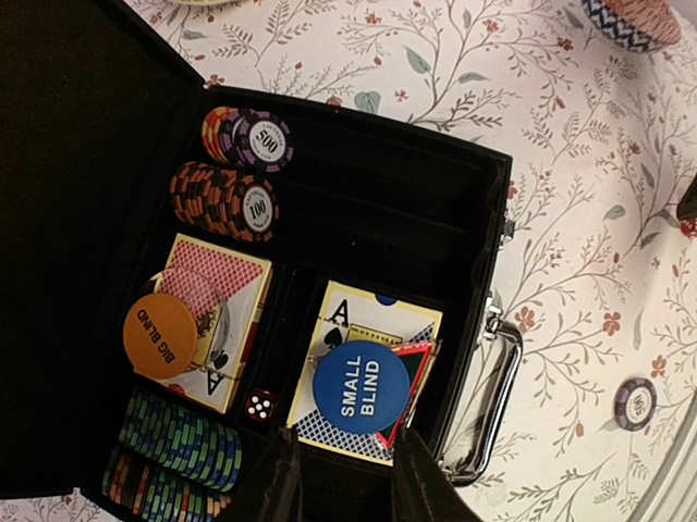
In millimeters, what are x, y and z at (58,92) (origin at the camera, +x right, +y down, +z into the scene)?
(-152, -86, 143)

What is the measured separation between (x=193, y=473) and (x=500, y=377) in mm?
187

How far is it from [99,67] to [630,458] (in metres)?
0.437

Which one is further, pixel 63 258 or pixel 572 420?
pixel 572 420

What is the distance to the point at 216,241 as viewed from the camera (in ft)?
0.690

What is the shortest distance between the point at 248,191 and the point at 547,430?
9.46 inches

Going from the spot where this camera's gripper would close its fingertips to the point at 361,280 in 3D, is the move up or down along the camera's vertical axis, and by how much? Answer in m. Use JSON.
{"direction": "up", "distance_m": 0.039}

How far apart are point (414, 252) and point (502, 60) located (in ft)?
0.615

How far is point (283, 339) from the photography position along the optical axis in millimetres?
203

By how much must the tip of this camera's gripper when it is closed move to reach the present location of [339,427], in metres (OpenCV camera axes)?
(-0.003, 0.034, 0.078)

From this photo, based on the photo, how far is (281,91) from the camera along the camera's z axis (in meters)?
0.257

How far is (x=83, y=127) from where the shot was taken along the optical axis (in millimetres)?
163

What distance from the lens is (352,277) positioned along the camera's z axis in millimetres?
202

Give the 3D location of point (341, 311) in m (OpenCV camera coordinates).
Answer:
(-0.002, 0.030, 0.197)

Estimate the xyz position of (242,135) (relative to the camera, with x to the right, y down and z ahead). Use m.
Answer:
(-0.061, -0.071, 0.207)

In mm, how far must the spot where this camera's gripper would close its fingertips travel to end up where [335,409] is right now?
84

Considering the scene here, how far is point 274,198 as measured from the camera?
0.224 metres

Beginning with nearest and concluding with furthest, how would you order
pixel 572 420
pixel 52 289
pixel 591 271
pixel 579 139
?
1. pixel 52 289
2. pixel 572 420
3. pixel 591 271
4. pixel 579 139

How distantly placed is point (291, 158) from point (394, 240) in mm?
84

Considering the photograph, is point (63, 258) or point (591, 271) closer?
point (63, 258)

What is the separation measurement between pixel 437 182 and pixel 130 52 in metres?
0.207

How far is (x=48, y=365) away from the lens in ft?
0.531

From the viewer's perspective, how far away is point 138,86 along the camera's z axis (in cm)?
18.8

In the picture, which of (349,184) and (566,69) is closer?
(349,184)

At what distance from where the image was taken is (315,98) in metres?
0.255

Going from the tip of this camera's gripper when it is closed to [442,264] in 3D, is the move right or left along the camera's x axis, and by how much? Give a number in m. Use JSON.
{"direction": "right", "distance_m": 0.057}

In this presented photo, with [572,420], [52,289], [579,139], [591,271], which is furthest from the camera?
[579,139]
